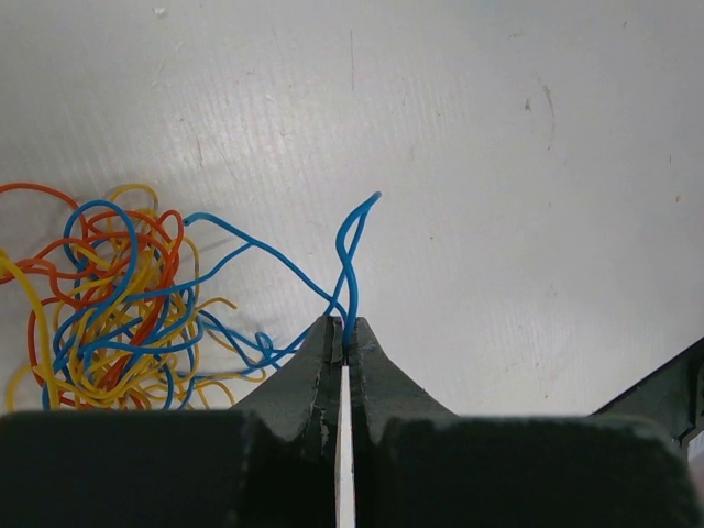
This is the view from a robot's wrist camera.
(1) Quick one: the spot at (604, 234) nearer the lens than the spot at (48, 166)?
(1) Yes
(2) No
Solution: 2
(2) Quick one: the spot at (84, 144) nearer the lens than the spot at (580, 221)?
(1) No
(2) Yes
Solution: 2
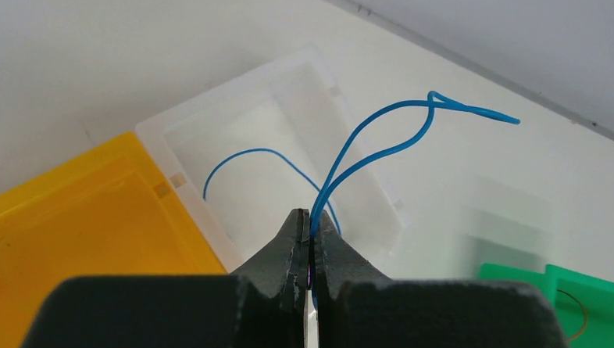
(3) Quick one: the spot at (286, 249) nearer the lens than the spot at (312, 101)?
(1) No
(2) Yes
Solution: 2
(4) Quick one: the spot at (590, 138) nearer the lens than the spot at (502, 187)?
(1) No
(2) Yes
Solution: 1
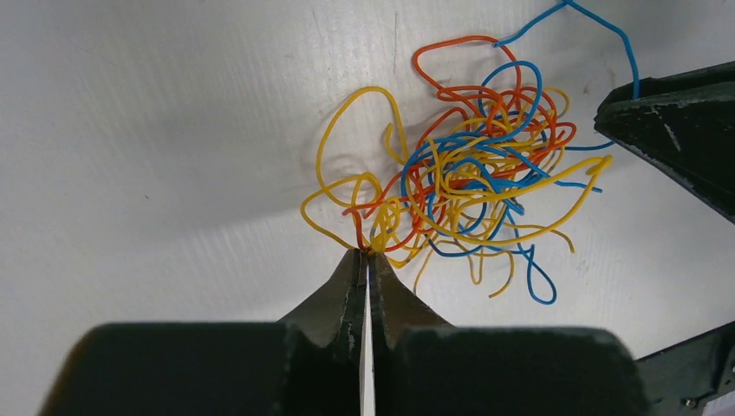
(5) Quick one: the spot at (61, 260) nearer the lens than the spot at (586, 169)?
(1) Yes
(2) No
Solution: 1
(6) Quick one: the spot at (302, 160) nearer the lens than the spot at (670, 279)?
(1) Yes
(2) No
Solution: 1
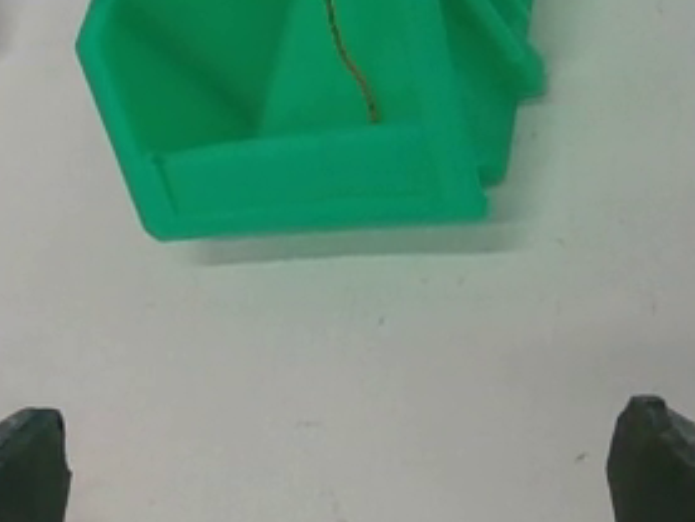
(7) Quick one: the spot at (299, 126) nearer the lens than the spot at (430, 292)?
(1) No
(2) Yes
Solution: 1
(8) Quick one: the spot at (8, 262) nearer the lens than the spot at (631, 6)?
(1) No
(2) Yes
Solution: 1
